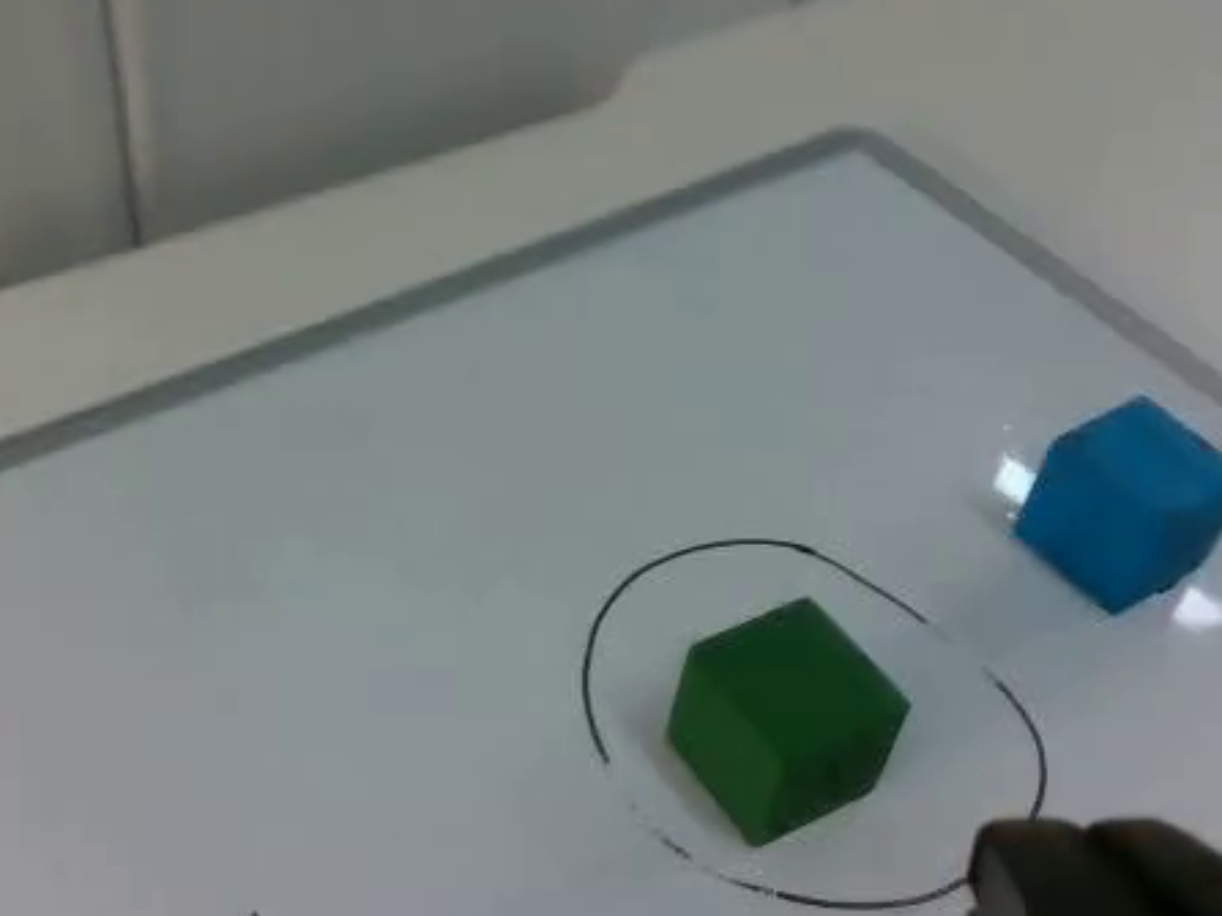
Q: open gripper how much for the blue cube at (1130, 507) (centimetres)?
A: 6.7cm.
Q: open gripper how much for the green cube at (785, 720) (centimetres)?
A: 6.8cm.
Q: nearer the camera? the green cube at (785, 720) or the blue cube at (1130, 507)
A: The green cube.
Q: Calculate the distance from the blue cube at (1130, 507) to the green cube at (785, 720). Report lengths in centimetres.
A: 16.5cm.
